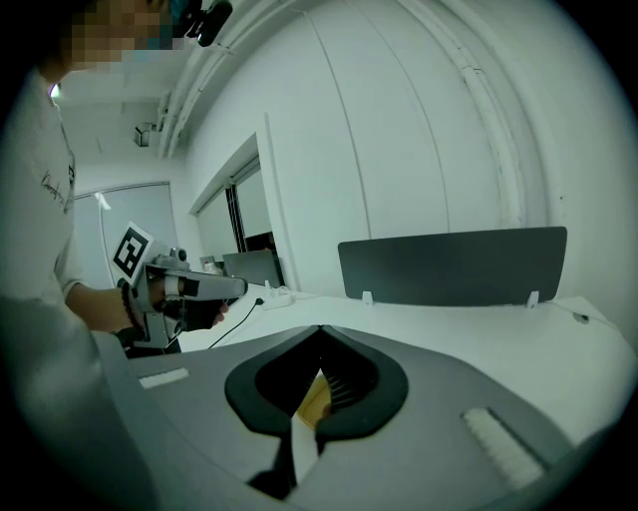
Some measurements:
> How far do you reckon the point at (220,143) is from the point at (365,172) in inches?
52.5 in
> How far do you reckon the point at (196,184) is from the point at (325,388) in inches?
92.0 in
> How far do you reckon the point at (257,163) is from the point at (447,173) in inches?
48.5 in
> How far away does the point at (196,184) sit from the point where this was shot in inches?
59.2 in
